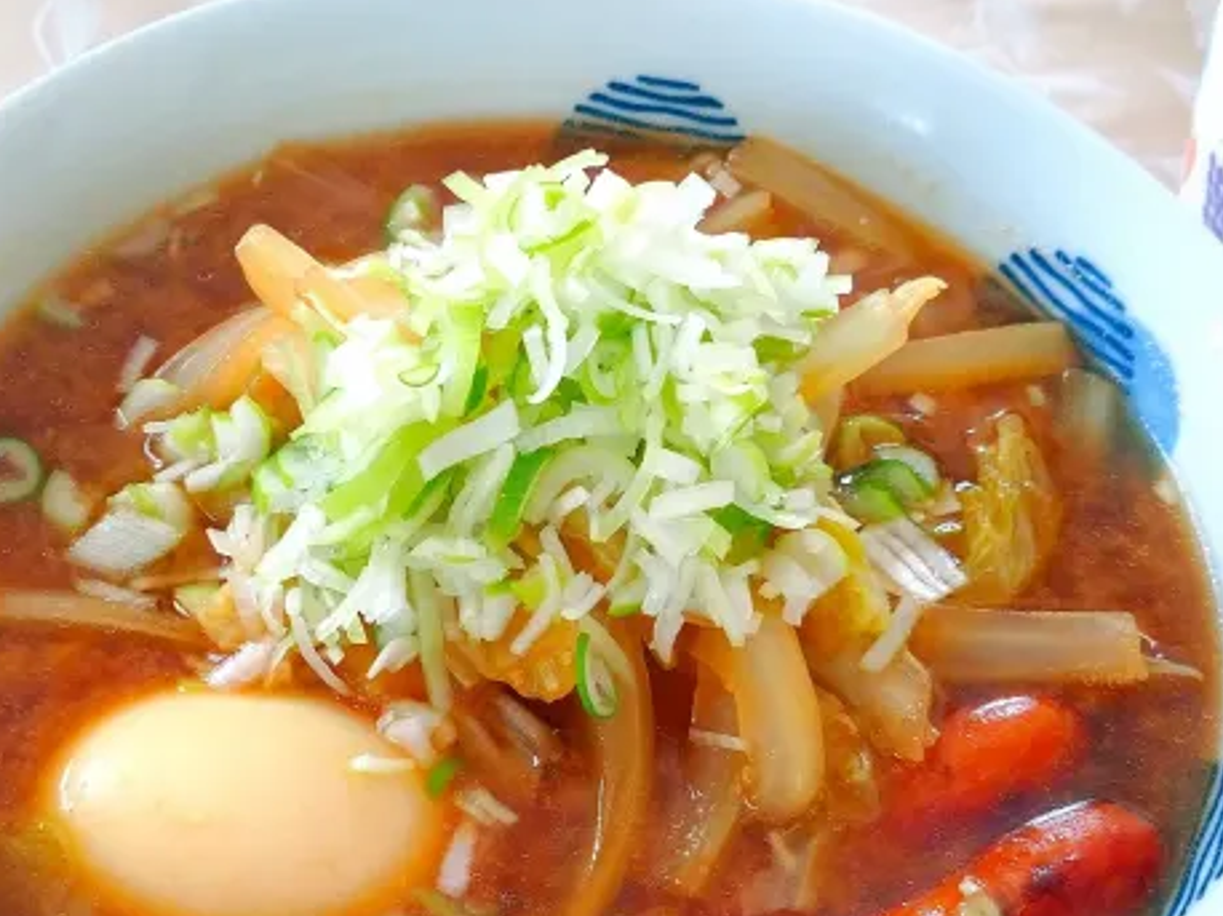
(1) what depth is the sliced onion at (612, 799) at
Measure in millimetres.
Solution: 290 mm
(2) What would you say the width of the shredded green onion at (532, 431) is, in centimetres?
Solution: 8.5 cm
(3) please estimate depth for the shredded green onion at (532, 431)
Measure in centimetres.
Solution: 28.3 cm
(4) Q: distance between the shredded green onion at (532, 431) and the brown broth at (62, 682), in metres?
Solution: 0.071 m
